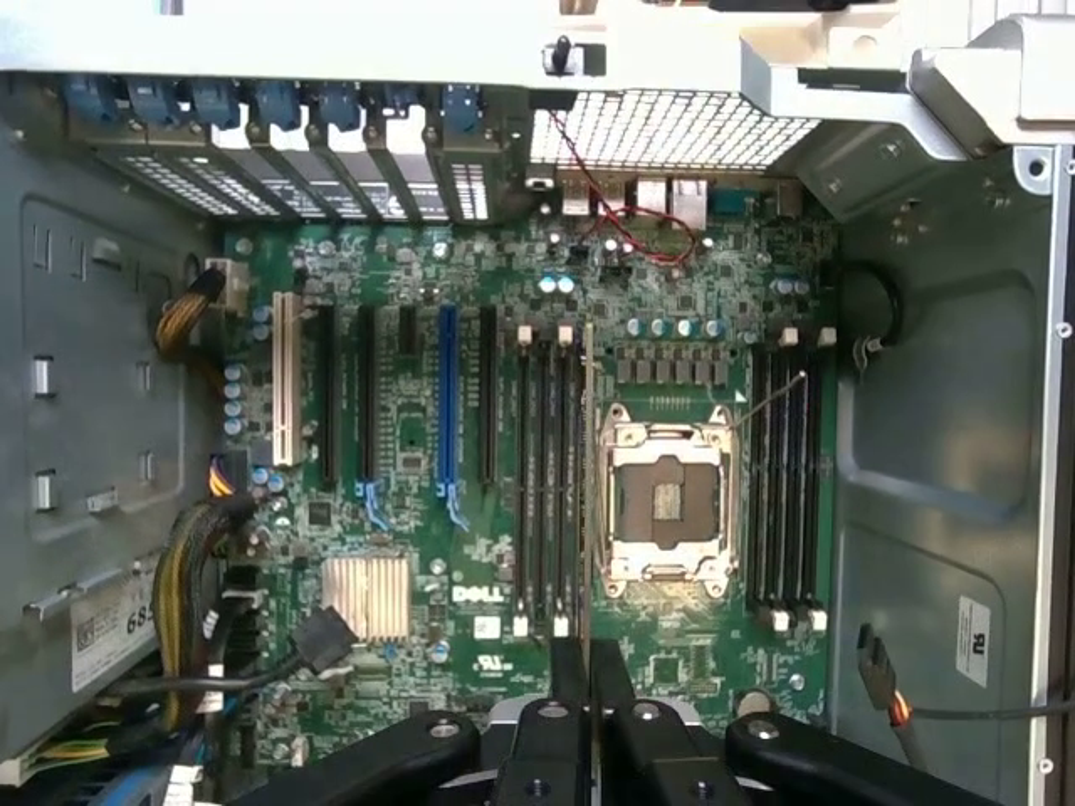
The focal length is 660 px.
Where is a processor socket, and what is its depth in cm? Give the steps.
Pixel: (665, 479)
Edges: (668, 423), (668, 580)
Span in pixels = 580 - 423 = 157 px
Actual span ≈ 8.4 cm
Depth = focal length * actual span / span in pixels = 660 * 8.4 / 157 = 35.3 cm
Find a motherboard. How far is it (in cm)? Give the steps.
Pixel: (528, 435)
Edges: (270, 495), (832, 459)
Span in pixels = sqrt((832 - 270)^2 + (495 - 459)^2) = 563 px
Actual span ≈ 29.9 cm
Depth = focal length * actual span / span in pixels = 660 * 29.9 / 563 = 35.1 cm
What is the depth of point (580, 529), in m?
0.350
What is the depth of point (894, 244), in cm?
30.4
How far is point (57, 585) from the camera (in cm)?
22.9
